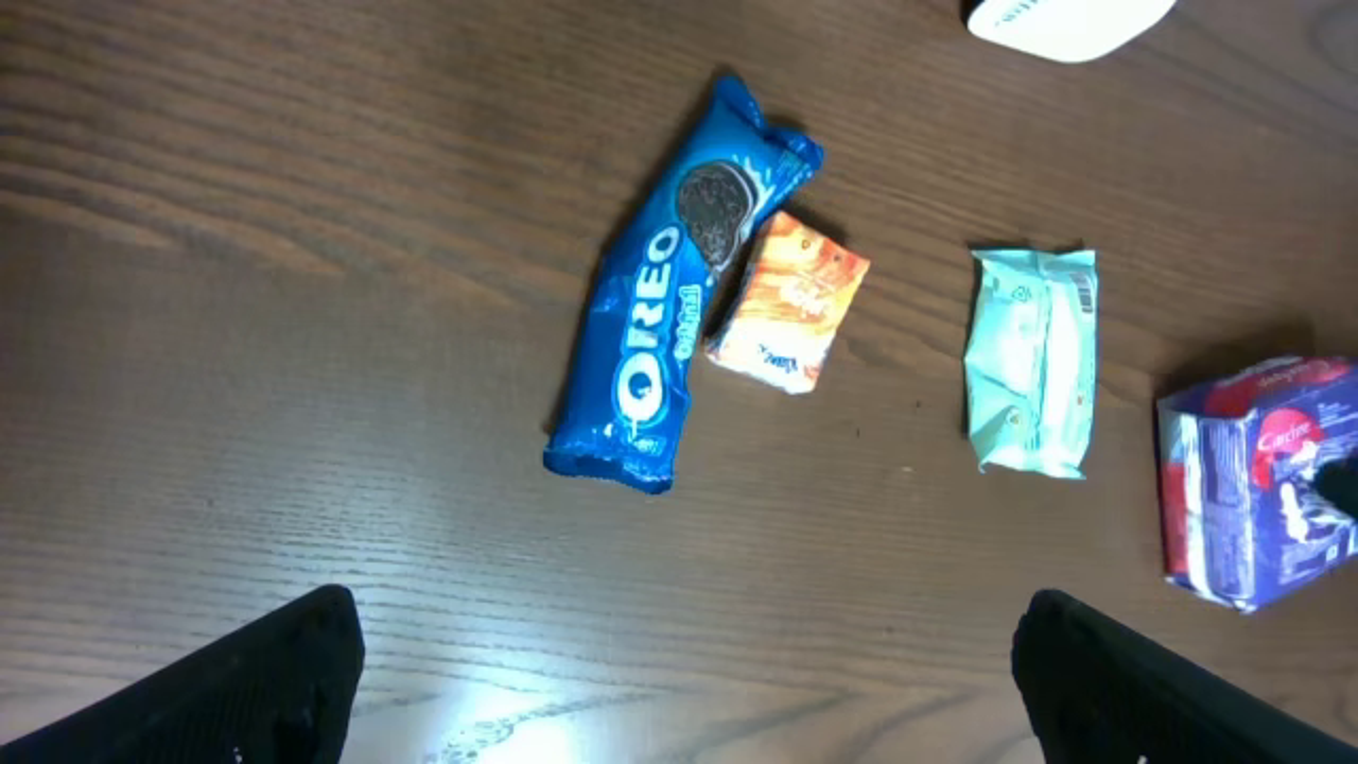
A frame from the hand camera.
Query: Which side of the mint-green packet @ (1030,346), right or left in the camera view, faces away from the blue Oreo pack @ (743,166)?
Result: Right.
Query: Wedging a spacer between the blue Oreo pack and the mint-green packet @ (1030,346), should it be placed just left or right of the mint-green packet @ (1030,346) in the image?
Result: Left.
